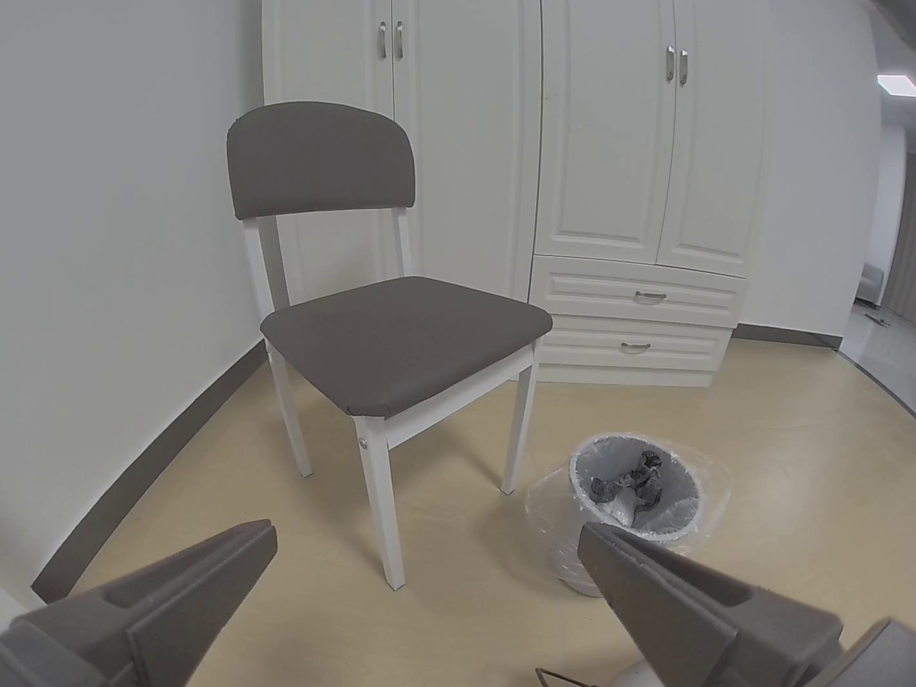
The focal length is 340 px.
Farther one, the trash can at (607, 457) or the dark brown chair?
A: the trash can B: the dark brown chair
A

